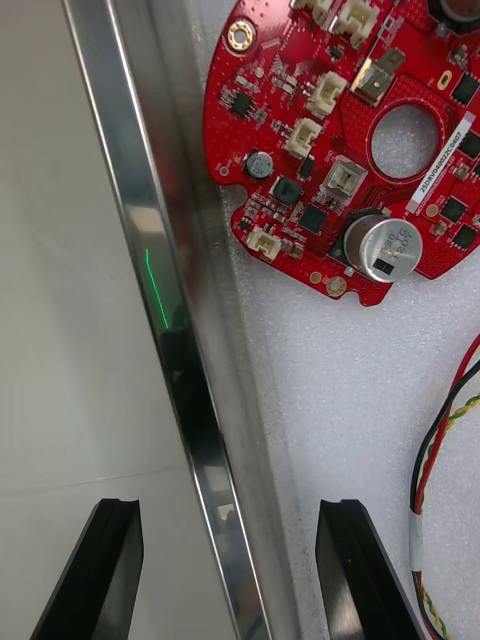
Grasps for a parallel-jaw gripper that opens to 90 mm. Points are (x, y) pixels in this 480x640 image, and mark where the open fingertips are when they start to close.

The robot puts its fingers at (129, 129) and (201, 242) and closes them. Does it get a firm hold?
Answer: No

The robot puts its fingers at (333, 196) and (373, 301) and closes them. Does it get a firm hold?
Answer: Yes

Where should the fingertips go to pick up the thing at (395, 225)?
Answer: [[337, 305], [406, 174]]

